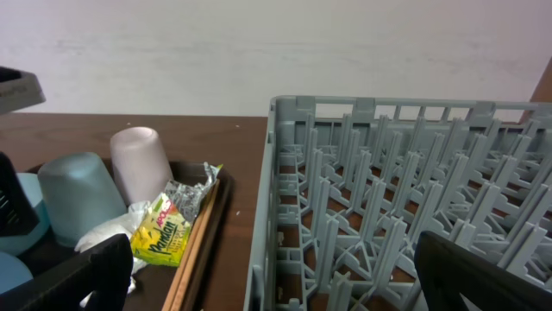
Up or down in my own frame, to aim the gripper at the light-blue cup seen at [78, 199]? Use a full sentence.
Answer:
To aim directly at the light-blue cup seen at [78, 199], the end effector must shift, in its own frame, down.
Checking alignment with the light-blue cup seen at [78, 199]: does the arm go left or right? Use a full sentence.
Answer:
To reach the light-blue cup seen at [78, 199], the hand has to go left.
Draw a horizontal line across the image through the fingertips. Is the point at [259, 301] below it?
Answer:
Yes.
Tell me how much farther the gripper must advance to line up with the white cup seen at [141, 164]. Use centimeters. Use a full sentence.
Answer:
The along-axis distance from the fingertips to the white cup seen at [141, 164] works out to 22.5 cm.
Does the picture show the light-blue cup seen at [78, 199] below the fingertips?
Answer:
No.
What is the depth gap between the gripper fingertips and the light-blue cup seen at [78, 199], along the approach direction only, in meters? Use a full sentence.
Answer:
Measured along the approach axis, the fingertips are short of the light-blue cup seen at [78, 199] by 0.163 m.
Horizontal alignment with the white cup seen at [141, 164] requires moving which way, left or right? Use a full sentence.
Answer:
The white cup seen at [141, 164] is positioned to the gripper's left.
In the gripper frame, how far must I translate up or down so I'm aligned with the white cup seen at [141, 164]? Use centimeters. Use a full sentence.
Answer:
The up/down move of the end effector in its own frame that lines it up with the white cup seen at [141, 164] is 7.8 cm down.
